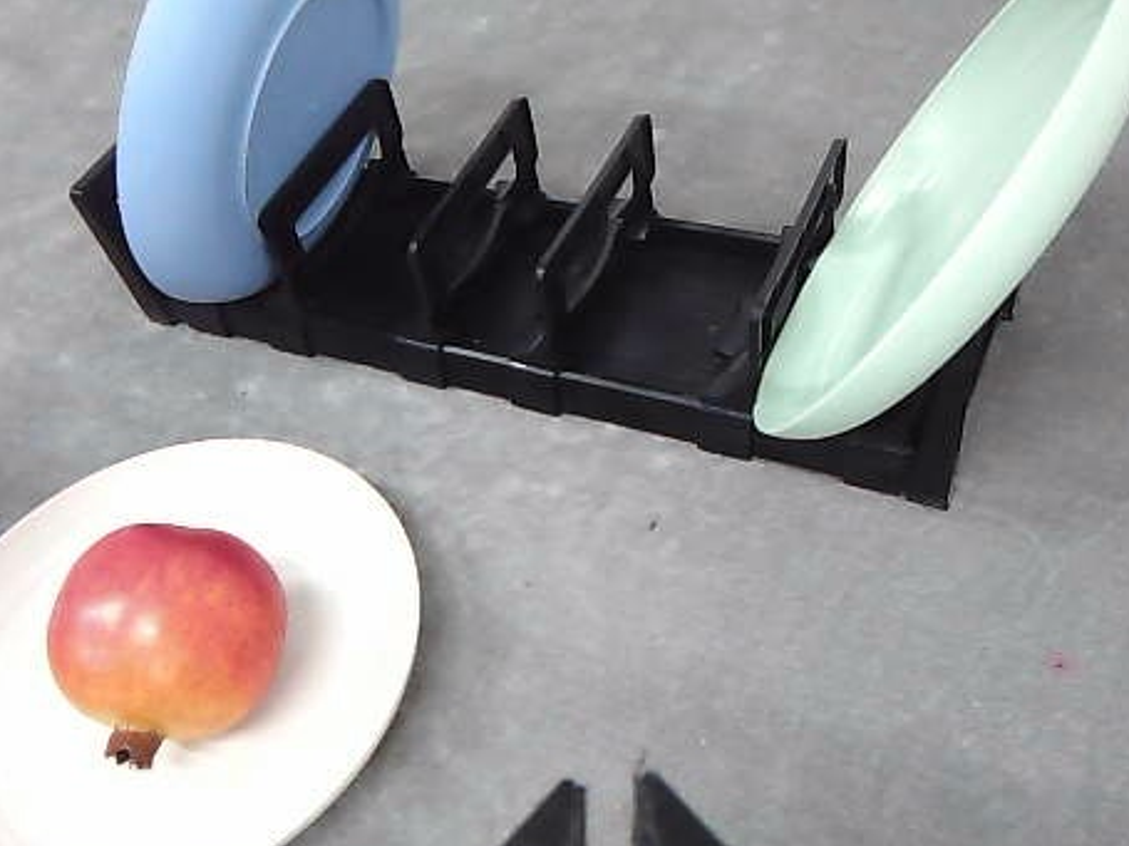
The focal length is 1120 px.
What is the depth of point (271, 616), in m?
0.405
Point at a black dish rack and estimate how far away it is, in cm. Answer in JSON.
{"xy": [604, 308], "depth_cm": 51.4}
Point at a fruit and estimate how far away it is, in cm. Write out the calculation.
Position in the image: (169, 618)
Opposite edges: (118, 532), (218, 731)
Size in pixels = sqrt((218 - 118)^2 + (731 - 532)^2) = 223 px
True size ≈ 7.7 cm
Distance = focal length * true size / size in pixels = 1120 * 7.7 / 223 = 38.7 cm
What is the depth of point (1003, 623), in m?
0.401
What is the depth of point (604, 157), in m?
0.587
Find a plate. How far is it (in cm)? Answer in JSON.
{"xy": [16, 800], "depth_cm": 40.8}
